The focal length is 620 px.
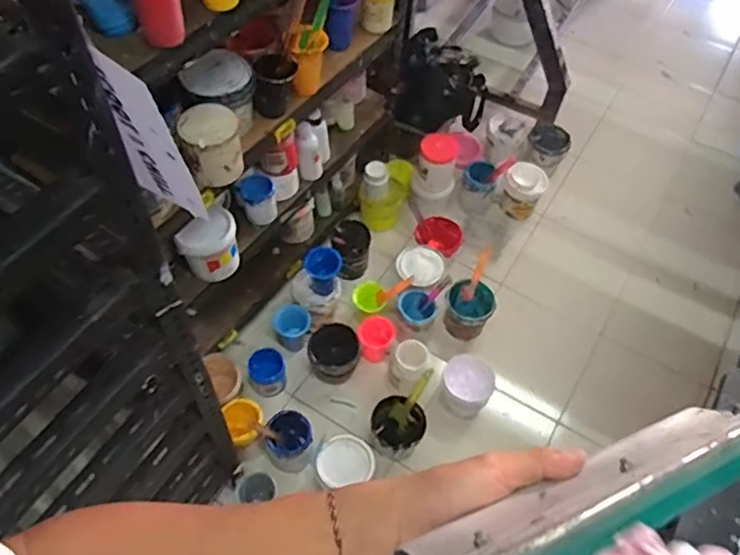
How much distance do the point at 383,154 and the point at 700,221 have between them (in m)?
0.930

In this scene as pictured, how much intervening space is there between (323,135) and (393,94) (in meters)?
0.264

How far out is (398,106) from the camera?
172.0 centimetres

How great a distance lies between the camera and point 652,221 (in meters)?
1.802

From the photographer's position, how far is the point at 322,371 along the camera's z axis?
147.0 cm

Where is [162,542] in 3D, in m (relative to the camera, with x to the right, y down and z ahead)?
(-0.123, 0.156, 0.369)

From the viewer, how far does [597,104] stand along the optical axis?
6.544 ft

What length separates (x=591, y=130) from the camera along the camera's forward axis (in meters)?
1.955

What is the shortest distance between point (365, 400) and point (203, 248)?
20.44 inches

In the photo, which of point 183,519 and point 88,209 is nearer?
point 183,519

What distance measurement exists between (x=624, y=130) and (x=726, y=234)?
17.88 inches

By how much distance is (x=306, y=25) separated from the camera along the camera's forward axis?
117.8cm

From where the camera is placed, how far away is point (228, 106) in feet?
3.660

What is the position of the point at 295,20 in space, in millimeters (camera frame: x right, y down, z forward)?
(-137, -470, 1140)

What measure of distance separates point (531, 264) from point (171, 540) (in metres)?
1.495

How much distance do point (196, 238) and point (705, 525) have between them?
0.968 metres

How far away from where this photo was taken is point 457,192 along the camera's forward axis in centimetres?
180.2

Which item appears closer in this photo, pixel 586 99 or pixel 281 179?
pixel 281 179

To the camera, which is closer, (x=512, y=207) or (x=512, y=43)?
(x=512, y=207)

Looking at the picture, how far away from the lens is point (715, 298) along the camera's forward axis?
1.614 meters

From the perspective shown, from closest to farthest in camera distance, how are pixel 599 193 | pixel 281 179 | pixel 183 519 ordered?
pixel 183 519 → pixel 281 179 → pixel 599 193

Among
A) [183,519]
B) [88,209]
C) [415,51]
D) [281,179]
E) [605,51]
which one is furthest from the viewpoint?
[605,51]

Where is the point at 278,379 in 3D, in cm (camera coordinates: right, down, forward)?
(-21.7, 24.1, 148.1)
